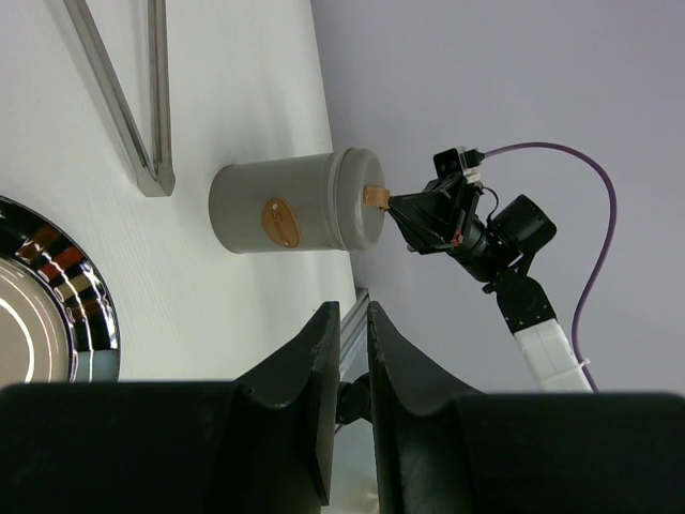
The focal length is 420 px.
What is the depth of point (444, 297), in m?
0.848
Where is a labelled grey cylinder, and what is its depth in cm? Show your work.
Position in the image: (298, 202)
Opposite edges: (295, 158), (297, 250)
Size in the image = sqrt((297 - 295)^2 + (250 - 158)^2) = 92 px
Real size: about 9.4 cm
Distance from the camera = focal length * real size / size in the image = 420 * 9.4 / 92 = 42.9 cm
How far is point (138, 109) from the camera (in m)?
0.369
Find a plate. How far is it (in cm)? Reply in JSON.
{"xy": [58, 316], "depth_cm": 28.9}
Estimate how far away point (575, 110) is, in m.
0.648
